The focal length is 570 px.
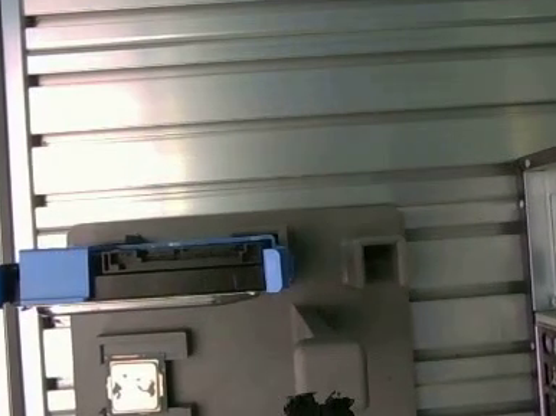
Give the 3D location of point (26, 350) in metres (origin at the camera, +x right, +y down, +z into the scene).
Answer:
(-0.162, 0.092, 0.364)

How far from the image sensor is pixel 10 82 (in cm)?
37.1

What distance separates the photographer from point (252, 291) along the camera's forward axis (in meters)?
0.217

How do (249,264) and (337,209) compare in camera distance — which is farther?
(337,209)

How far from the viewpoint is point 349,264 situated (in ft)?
1.148

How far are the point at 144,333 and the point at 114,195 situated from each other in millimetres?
91

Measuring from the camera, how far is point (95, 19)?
1.232ft

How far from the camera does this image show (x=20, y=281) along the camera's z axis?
21.1 centimetres

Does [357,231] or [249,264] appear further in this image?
[357,231]

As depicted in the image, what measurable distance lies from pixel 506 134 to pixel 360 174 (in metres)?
0.101

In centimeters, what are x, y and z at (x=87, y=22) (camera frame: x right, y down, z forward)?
(-12.5, -12.2, 37.5)

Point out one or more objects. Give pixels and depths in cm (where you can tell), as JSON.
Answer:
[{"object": "square processor chip", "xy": [134, 386], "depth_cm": 34.6}, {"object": "grey fixture plate", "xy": [365, 341]}, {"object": "ribbed aluminium worktop", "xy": [248, 41], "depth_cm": 37.7}, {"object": "disk", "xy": [169, 274], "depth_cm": 21.7}]

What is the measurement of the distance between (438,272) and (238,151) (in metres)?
0.153

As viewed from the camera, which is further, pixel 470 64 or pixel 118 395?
pixel 470 64

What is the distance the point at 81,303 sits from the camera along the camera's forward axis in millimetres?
212

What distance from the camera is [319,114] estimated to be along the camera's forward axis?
1.235 ft

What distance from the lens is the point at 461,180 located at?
377 mm

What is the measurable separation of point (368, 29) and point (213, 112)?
116 mm
